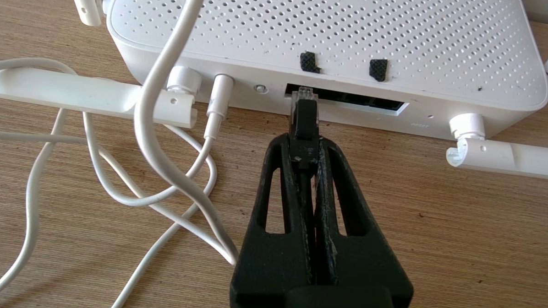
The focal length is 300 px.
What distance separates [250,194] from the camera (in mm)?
137

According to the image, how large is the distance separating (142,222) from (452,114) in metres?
0.144

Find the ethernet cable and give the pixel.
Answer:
(305, 94)

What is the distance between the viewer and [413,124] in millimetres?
144

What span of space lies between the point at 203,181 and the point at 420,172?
107 mm

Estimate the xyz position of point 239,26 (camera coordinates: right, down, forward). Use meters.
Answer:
(-0.014, -0.053, 0.123)

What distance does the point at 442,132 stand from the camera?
5.83 inches

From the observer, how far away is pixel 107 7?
128mm

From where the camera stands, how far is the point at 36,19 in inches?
6.51

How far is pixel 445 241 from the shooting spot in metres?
0.134

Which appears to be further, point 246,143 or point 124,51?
point 246,143

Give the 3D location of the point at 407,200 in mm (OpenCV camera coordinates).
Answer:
(64, 22, 141)

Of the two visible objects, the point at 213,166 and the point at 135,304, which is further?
the point at 213,166

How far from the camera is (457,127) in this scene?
132mm

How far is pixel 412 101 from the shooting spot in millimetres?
126

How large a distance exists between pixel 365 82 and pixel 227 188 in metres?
0.075

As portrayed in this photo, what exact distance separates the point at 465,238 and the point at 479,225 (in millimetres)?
11
